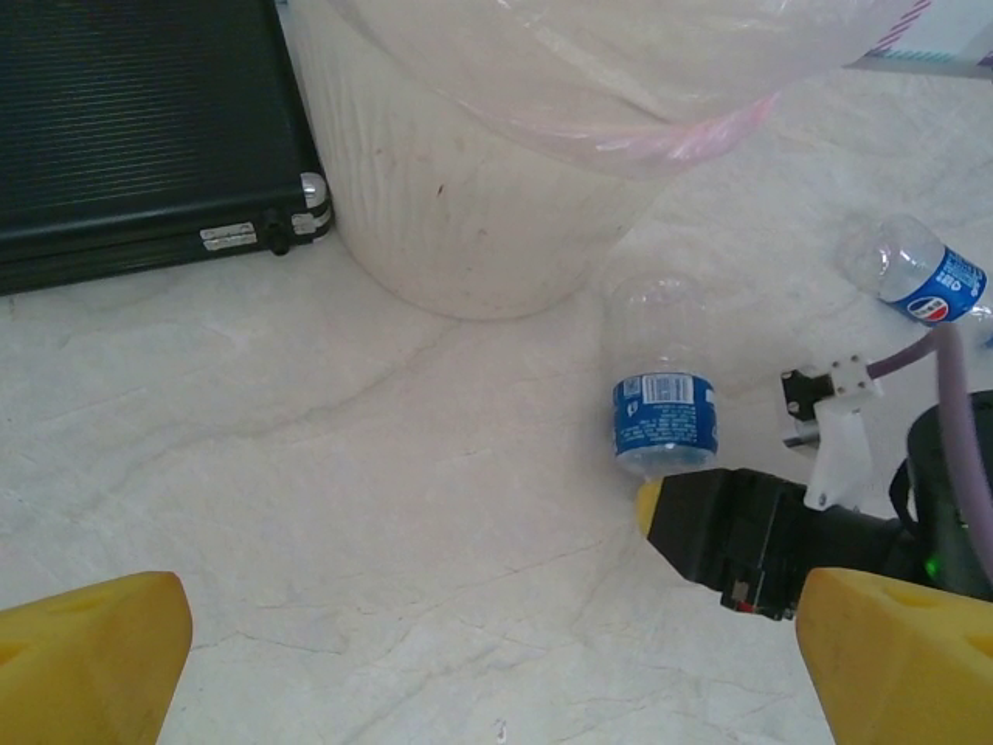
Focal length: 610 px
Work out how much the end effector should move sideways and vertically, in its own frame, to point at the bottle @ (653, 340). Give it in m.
right by 0.125 / down by 0.106
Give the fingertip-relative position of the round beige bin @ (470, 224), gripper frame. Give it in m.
left by 0.009 / up by 0.005 / forward by 0.245
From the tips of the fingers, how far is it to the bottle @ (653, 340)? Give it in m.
0.392
